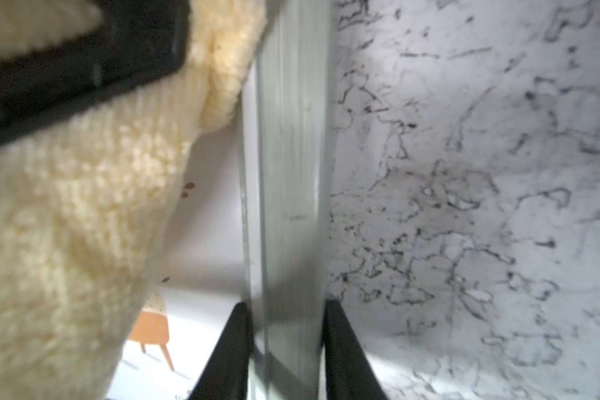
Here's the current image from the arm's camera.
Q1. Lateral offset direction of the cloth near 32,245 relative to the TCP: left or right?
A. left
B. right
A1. A. left

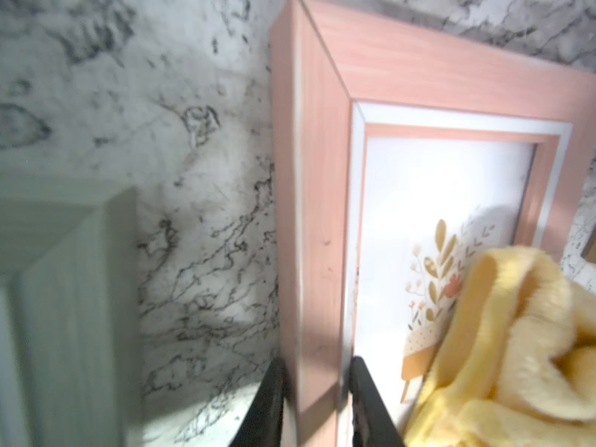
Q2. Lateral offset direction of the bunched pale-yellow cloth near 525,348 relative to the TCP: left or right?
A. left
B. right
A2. B. right

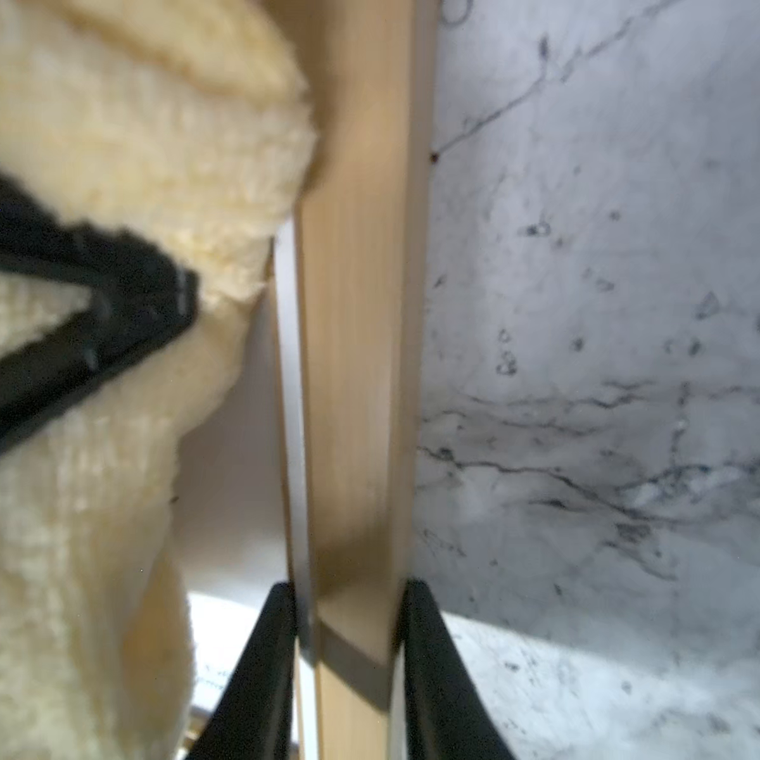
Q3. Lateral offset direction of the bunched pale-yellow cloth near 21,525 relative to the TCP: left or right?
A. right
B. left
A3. B. left

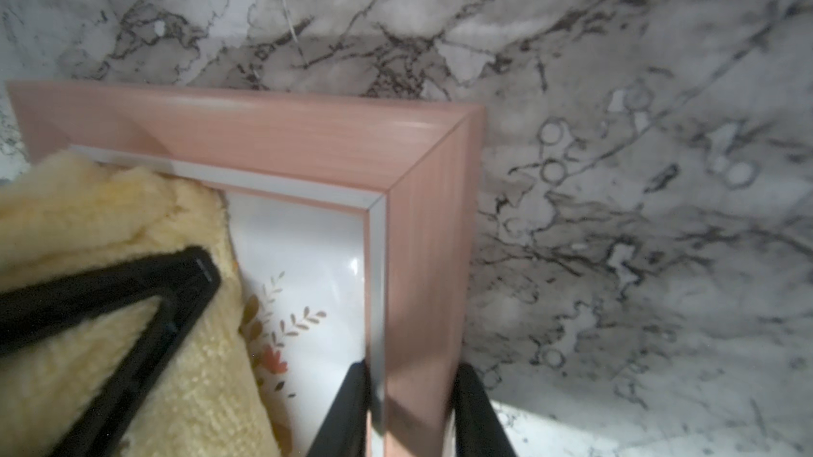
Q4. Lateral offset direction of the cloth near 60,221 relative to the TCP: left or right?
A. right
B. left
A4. B. left

